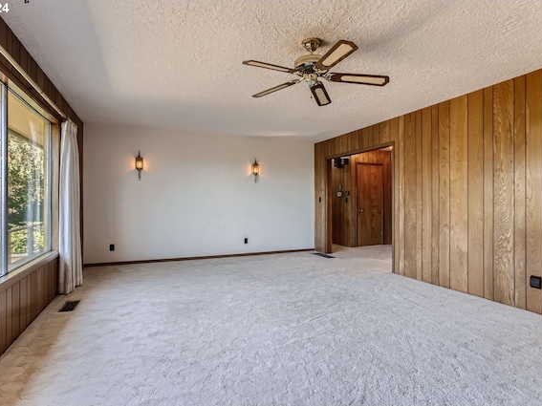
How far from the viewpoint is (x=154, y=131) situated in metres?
5.78

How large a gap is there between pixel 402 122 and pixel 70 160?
4.80 metres

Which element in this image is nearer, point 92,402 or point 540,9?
point 92,402

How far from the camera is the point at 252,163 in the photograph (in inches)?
258

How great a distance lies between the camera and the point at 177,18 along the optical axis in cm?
220

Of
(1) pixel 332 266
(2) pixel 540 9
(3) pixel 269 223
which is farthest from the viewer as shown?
(3) pixel 269 223

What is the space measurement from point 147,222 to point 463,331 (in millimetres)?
5129

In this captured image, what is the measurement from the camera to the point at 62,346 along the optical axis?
2.41 m

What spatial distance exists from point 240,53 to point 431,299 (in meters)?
3.40

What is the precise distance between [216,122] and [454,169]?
370 centimetres

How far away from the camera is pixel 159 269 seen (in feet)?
16.7

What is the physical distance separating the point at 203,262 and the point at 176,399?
4.05 meters

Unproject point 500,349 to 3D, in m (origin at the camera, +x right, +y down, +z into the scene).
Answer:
(1.78, 1.14, 2.35)

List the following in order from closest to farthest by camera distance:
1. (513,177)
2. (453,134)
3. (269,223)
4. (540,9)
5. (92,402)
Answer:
(92,402) → (540,9) → (513,177) → (453,134) → (269,223)

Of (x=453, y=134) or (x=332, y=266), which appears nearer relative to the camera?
(x=453, y=134)

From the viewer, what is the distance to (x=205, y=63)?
2.93 m

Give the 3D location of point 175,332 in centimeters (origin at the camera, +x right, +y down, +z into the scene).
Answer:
(-83, 113, 265)

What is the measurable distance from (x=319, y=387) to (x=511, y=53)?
3254 millimetres

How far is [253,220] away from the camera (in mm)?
6571

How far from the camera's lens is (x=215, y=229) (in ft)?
20.5

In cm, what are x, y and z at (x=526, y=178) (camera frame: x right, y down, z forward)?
(274, -27, 325)

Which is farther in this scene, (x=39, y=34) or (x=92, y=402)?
(x=39, y=34)

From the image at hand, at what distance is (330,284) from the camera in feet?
13.8
